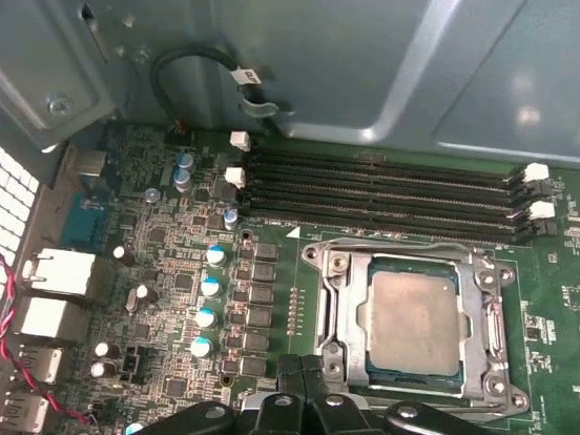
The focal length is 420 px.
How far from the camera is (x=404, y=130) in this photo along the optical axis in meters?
0.212

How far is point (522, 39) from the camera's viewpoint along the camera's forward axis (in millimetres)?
153

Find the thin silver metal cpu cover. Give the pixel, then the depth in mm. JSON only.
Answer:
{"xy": [491, 325], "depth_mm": 189}

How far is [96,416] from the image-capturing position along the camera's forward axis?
157mm

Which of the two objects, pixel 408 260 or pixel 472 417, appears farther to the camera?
pixel 408 260

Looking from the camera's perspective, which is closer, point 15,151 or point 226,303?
point 15,151

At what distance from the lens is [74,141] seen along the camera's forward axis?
0.185 metres

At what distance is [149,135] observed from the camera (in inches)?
8.65

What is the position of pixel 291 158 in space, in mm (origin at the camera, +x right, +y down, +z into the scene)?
(1, -31, 217)

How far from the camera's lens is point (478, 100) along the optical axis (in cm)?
18.6

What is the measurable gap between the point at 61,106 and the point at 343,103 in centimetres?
12.3

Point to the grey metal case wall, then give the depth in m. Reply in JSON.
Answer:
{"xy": [359, 42], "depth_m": 0.166}

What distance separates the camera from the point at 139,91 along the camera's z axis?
190 mm

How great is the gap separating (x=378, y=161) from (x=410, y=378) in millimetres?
106

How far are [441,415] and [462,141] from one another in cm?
15.3

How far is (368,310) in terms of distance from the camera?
18.7cm

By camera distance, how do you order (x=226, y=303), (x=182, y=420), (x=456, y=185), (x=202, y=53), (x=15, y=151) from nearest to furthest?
(x=182, y=420), (x=15, y=151), (x=202, y=53), (x=226, y=303), (x=456, y=185)

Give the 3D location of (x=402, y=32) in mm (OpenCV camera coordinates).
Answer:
(43, -71, 159)

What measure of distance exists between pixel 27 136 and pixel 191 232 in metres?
0.081
